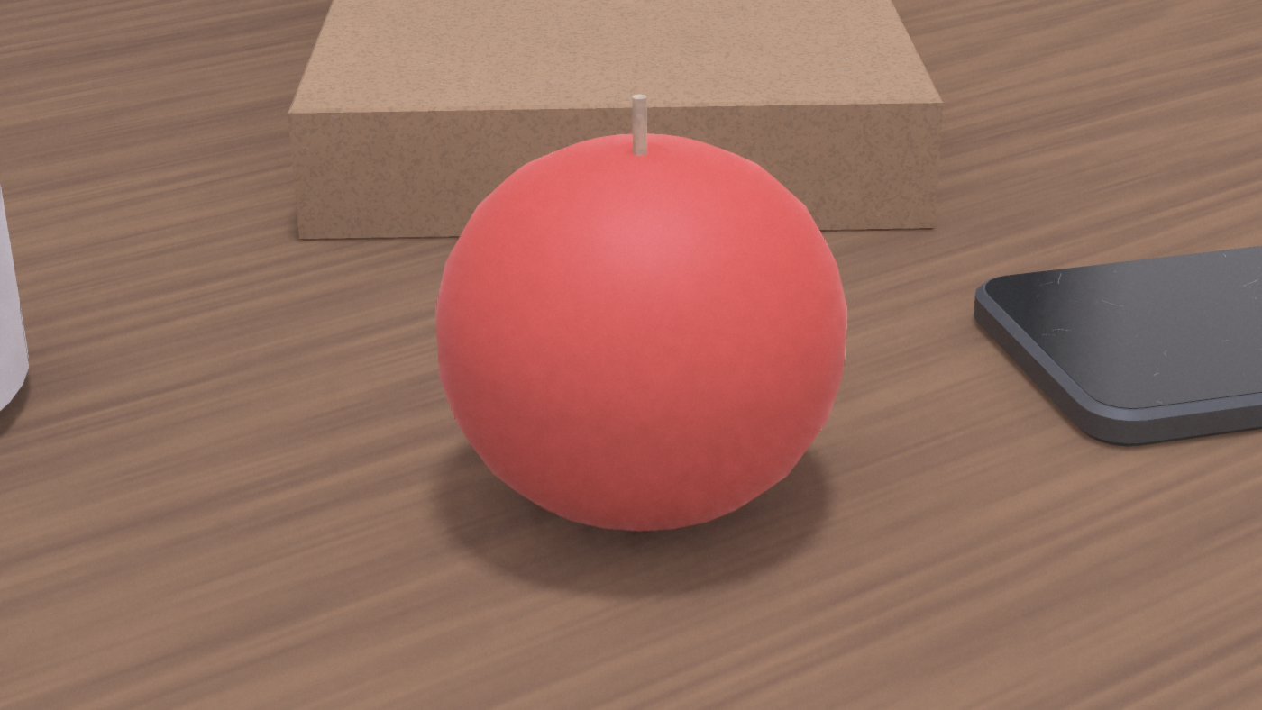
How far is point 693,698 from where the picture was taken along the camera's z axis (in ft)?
1.014

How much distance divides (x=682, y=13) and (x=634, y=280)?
227mm

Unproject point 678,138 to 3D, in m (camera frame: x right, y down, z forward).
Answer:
(0.008, -0.039, 0.347)

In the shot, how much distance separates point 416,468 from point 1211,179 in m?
0.242

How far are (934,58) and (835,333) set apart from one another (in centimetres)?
28.4

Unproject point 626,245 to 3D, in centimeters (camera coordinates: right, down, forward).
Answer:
(-0.1, -1.8, 31.7)

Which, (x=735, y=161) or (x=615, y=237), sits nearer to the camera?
(x=615, y=237)

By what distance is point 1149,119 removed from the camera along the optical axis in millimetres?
548

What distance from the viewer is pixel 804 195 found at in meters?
0.473

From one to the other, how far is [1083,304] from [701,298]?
0.443 feet

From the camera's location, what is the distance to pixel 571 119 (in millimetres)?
462

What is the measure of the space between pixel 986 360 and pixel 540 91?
5.11 inches

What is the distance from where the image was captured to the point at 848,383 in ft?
1.331

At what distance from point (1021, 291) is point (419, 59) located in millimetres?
166

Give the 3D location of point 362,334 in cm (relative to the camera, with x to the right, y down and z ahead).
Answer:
(-5.9, -0.4, 42.8)

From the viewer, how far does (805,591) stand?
1.103 feet

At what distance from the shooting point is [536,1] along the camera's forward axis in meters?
0.539

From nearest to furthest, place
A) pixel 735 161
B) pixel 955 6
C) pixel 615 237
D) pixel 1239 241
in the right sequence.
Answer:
pixel 615 237 → pixel 735 161 → pixel 1239 241 → pixel 955 6

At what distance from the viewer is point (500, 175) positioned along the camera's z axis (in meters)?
0.468

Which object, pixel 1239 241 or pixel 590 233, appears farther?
pixel 1239 241

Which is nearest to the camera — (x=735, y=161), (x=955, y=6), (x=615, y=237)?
(x=615, y=237)

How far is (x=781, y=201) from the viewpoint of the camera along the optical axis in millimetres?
335
